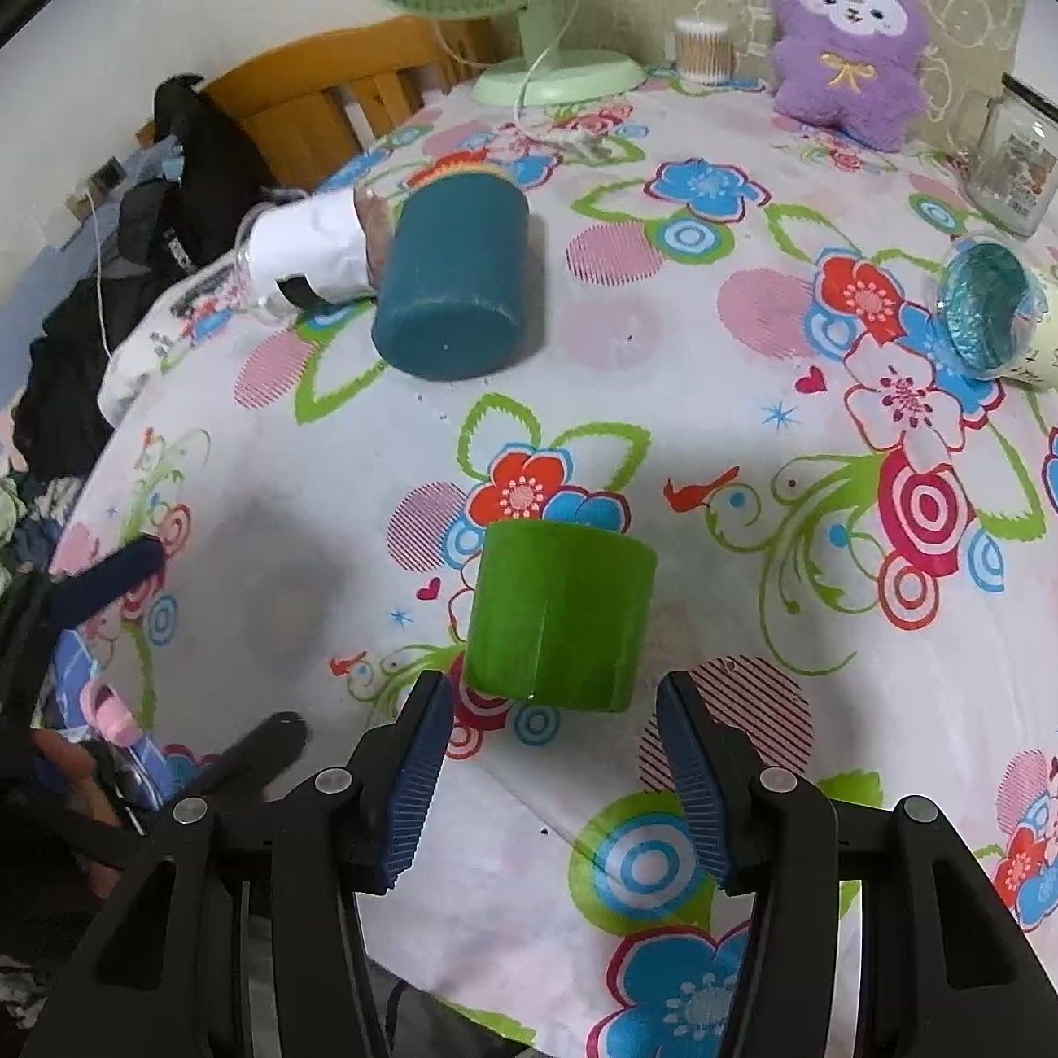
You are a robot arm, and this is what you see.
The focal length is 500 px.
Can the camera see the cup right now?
yep

